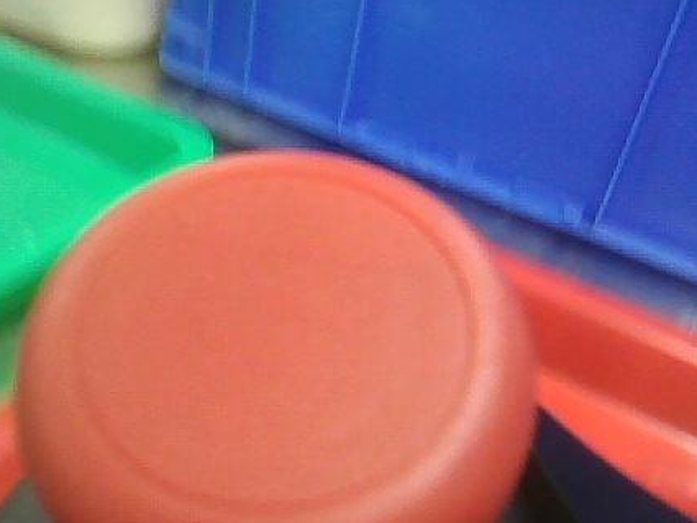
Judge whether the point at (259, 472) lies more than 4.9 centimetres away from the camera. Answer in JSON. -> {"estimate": true}
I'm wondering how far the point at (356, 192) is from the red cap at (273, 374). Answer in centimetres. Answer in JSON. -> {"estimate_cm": 2.4}
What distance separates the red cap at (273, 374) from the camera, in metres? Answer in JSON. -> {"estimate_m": 0.072}
